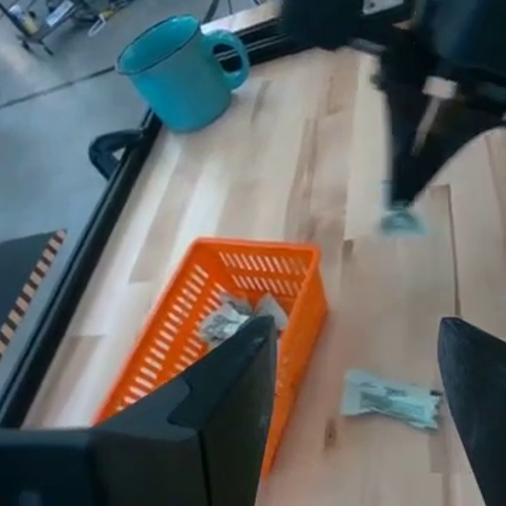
Right now, the bright orange-red slotted plastic tray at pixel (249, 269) is 0.24 meters from the gripper tips.
